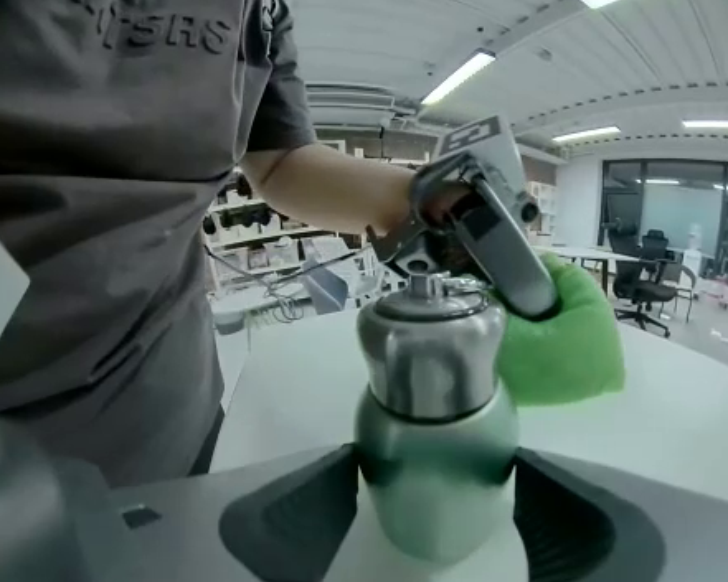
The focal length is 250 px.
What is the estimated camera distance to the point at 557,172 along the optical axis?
14.650 feet

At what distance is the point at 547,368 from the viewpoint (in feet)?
0.30

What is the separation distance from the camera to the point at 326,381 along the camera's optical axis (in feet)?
0.95

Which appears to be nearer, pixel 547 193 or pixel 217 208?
pixel 217 208

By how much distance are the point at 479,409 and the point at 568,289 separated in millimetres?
90

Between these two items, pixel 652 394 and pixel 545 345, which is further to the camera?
pixel 652 394

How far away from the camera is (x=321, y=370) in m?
0.32

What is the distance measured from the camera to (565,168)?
167.94 inches

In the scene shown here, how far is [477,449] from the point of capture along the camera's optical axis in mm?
67

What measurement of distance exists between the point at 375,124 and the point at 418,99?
76.2 cm

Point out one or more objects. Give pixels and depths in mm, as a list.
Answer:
- drink container (433,436): 66 mm

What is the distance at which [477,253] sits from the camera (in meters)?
0.13

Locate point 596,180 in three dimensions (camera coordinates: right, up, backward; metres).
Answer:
(4.638, 2.614, -3.634)

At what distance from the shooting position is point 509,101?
297.6cm

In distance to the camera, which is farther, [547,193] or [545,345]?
[547,193]

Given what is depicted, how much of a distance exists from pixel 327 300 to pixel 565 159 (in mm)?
6247

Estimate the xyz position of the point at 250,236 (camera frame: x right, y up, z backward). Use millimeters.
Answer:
(-1464, 704, -3245)

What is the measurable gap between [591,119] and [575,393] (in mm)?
5116
